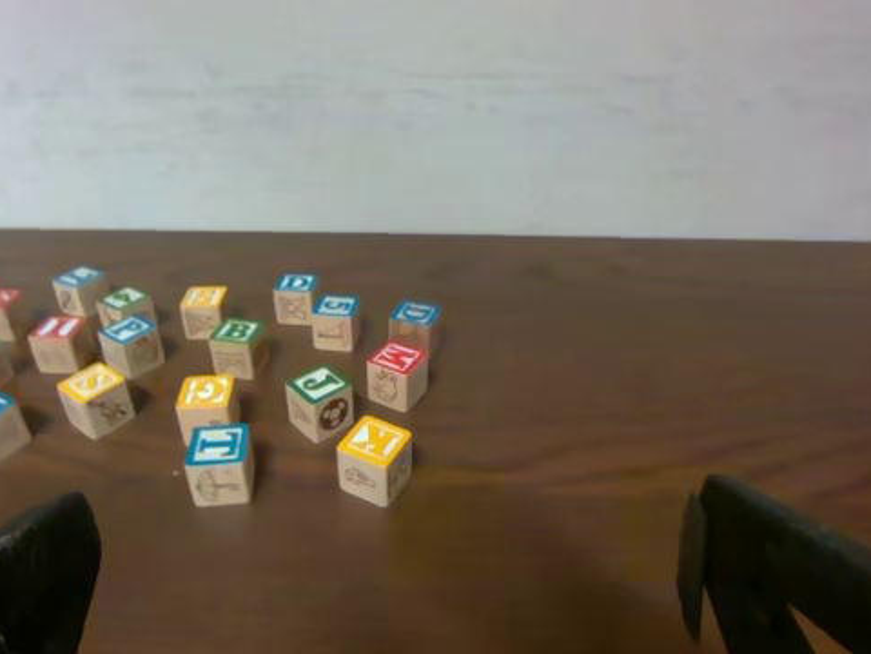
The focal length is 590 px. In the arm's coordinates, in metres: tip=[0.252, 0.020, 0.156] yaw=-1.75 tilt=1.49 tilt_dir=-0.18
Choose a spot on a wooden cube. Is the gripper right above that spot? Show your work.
Wooden cube: pixel (220, 462)
Spot straight below the gripper: below the picture
Gap right in the picture ~ -0.085 m
Gap up in the picture ~ 0.159 m
Picture right, in the arm's axes = (cos(yaw), sin(yaw)) = (cos(-1.75), sin(-1.75)) = (-0.178, -0.984)
Picture up, in the arm's axes = (-sin(yaw), cos(yaw)) = (0.984, -0.178)
Move = gap right * picture right + gap up * picture up = -0.085 * (-0.178, -0.984) + 0.159 * (0.984, -0.178) = (0.172, 0.055) m
Target = tip + move = (0.252, 0.020) + (0.172, 0.055) = (0.424, 0.075) m
Distance to move = sqrt(0.172**2 + 0.055**2) = 0.181 m
Lined up (within 0.02 m)? 0.181 >= 0.02, so no
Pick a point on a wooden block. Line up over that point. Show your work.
Wooden block: pixel (91, 391)
Spot straight below the gripper: below the picture
Gap right in the picture ~ -0.176 m
Gap up in the picture ~ 0.219 m
Picture right, in the arm's axes = (cos(yaw), sin(yaw)) = (cos(-1.75), sin(-1.75)) = (-0.178, -0.984)
Picture up, in the arm's axes = (-sin(yaw), cos(yaw)) = (0.984, -0.178)
Move = gap right * picture right + gap up * picture up = -0.176 * (-0.178, -0.984) + 0.219 * (0.984, -0.178) = (0.247, 0.134) m
Target = tip + move = (0.252, 0.020) + (0.247, 0.134) = (0.499, 0.154) m
Distance to move = sqrt(0.247**2 + 0.134**2) = 0.281 m
Lined up before the move (within 0.02 m)? 0.281 >= 0.02, so no
